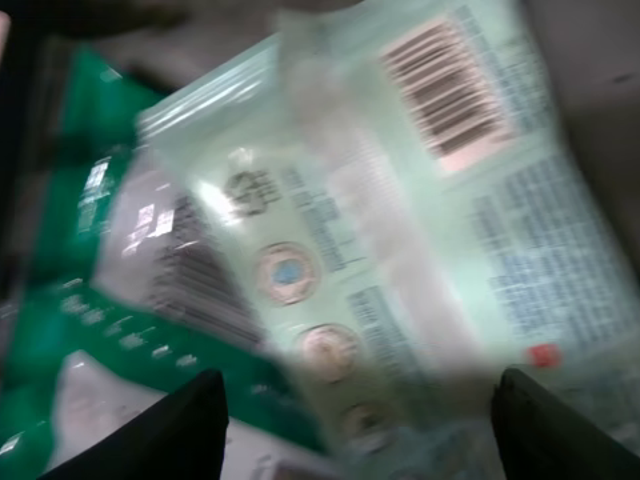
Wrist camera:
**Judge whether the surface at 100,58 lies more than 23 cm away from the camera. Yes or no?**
No.

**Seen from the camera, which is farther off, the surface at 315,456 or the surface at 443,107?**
The surface at 315,456.

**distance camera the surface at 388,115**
About 8.7 cm.

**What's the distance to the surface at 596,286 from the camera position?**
About 8.2 cm.

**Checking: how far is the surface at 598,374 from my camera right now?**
About 8.4 cm.

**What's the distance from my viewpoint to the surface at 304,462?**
About 11.0 cm.

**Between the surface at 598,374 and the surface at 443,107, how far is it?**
About 6.3 cm.

